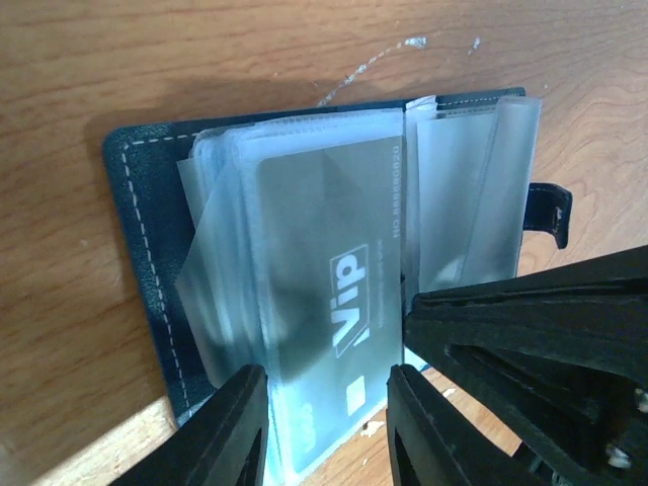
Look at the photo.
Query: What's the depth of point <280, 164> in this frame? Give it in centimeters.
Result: Around 8.5 cm.
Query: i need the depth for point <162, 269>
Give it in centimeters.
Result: It's about 8.7 cm away.
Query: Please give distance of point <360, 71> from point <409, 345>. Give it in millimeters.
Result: It's about 89 mm.
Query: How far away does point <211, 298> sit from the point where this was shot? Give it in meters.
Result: 0.089 m.
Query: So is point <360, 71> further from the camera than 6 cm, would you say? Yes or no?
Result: yes
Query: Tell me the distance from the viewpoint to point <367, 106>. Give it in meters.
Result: Approximately 0.119 m.
